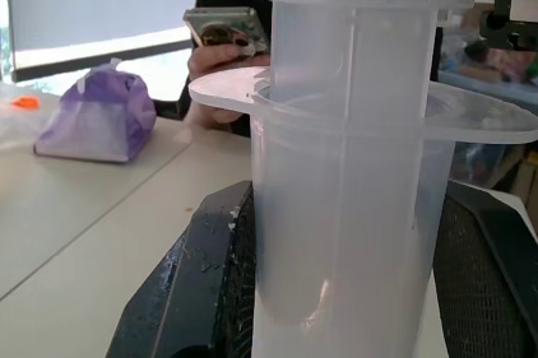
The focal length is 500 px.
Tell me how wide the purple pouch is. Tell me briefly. For the purple pouch, the width is 3.7 inches.
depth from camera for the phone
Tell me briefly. Seen from the camera, the phone lies at a depth of 20.6 inches.
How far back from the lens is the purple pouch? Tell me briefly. The purple pouch lies at roughly 20.4 inches from the camera.
